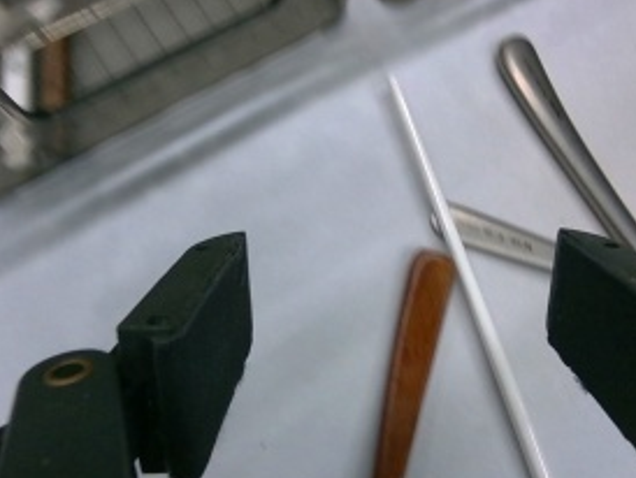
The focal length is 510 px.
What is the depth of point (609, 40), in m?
0.222
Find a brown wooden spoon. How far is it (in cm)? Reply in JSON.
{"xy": [409, 370], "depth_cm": 17.0}
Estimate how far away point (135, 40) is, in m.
0.135
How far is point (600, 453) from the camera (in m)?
0.178
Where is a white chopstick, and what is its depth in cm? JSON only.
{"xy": [463, 274], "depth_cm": 18.4}
